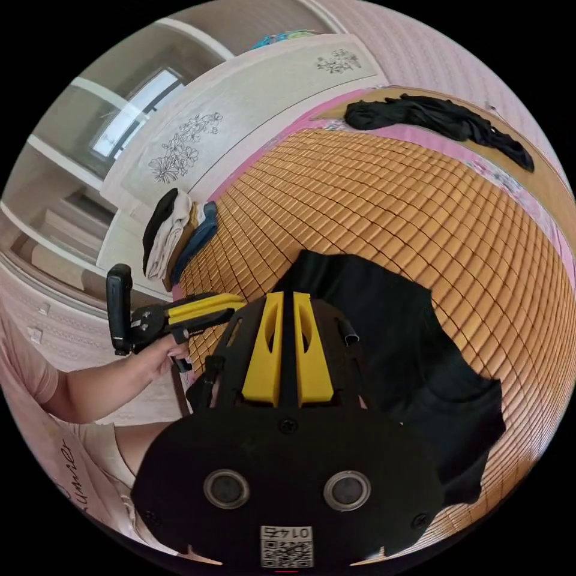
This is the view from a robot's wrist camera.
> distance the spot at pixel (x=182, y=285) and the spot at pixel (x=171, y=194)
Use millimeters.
~431 mm
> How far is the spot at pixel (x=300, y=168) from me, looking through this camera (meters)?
~0.524 m
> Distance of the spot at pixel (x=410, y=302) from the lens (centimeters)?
~23.7 cm
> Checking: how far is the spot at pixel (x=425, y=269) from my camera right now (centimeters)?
~24.0 cm
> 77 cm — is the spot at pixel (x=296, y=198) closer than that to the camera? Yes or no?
Yes
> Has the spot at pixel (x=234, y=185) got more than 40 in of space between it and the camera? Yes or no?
No
